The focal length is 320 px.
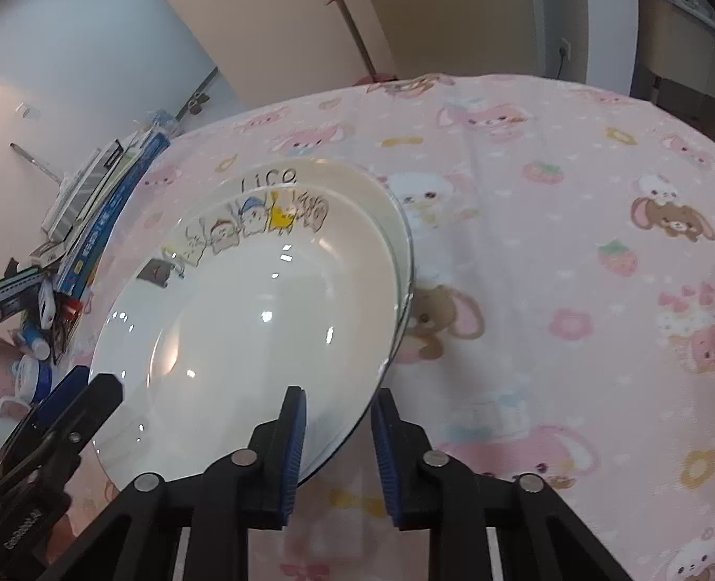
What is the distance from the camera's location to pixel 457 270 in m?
0.184

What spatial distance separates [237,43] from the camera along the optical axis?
3.929 ft

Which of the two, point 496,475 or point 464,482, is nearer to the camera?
point 464,482

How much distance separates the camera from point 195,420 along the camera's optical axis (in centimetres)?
15.7

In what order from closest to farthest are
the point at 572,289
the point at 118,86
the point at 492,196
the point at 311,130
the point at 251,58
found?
the point at 572,289, the point at 492,196, the point at 311,130, the point at 251,58, the point at 118,86

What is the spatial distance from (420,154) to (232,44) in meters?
1.648

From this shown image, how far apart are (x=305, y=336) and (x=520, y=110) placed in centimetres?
26.9

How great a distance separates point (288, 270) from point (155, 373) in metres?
0.112

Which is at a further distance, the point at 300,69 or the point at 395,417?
the point at 300,69

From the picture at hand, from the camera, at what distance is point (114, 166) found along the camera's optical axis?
1.226 ft

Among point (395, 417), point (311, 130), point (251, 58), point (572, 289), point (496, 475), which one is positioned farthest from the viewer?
point (251, 58)

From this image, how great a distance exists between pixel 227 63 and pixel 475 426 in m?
1.898

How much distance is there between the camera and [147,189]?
361mm

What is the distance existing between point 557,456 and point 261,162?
0.340 meters

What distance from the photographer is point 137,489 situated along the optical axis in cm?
5.2

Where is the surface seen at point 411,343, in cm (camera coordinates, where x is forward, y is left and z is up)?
(17.3, -3.0, -2.9)

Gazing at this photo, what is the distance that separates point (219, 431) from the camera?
0.496ft

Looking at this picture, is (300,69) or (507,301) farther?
(300,69)

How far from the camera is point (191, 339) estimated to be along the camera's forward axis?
7.35 inches

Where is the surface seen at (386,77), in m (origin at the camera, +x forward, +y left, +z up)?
(1.197, -0.143, 0.941)

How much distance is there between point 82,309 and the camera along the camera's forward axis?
307mm

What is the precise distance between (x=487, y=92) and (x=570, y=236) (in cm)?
18.1

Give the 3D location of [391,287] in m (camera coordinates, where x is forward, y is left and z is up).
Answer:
(0.143, -0.015, 0.002)
